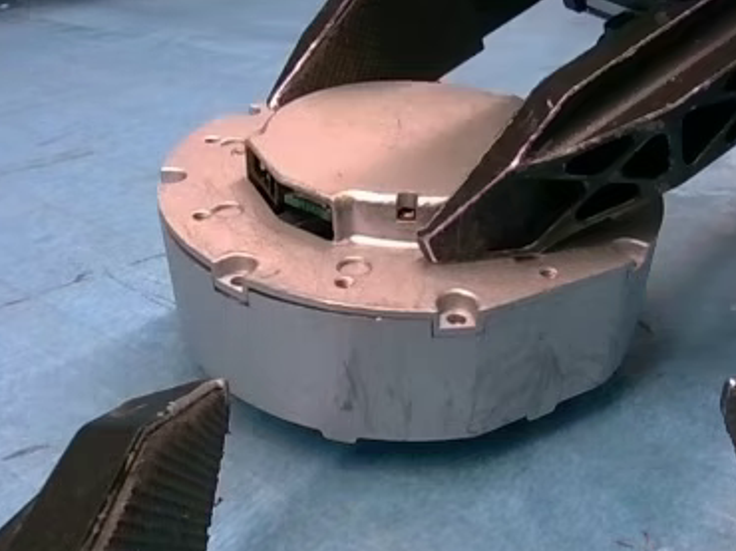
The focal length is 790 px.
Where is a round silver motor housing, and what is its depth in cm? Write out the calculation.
Location: (295, 207)
Edge pixels: (170, 261), (649, 261)
Apparent size = 649 - 170 = 479 px
Actual size: about 8.0 cm
Depth = focal length * actual size / apparent size = 790 * 8.0 / 479 = 13.2 cm
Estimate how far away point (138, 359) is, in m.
0.163
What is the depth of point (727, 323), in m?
0.175
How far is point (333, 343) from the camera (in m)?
0.120
